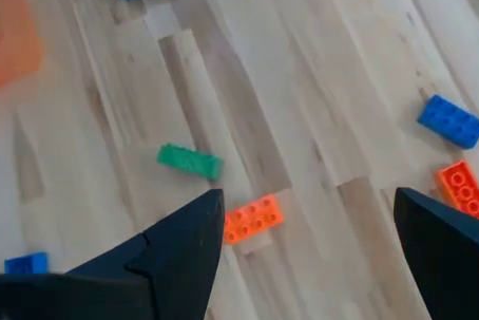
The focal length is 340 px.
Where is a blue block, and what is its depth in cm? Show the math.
Position in the image: (444, 117)
Edges: (444, 136), (460, 108)
Apparent size = √((460 - 444)² + (136 - 108)²) = 32 px
Physical size ≈ 3.7 cm
Depth = focal length · physical size / apparent size = 340 · 3.7 / 32 = 39.3 cm
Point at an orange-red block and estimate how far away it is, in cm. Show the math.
Position in the image: (259, 215)
Edges: (244, 206), (255, 233)
Apparent size = √((255 - 244)² + (233 - 206)²) = 29 px
Physical size ≈ 3.1 cm
Depth = focal length · physical size / apparent size = 340 · 3.1 / 29 = 36.3 cm
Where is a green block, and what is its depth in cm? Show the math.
Position in the image: (184, 158)
Edges: (160, 151), (219, 170)
Apparent size = √((219 - 160)² + (170 - 151)²) = 62 px
Physical size ≈ 6.7 cm
Depth = focal length · physical size / apparent size = 340 · 6.7 / 62 = 36.7 cm
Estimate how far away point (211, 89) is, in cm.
41.4
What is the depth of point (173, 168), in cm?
39.8
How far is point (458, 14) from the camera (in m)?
0.422
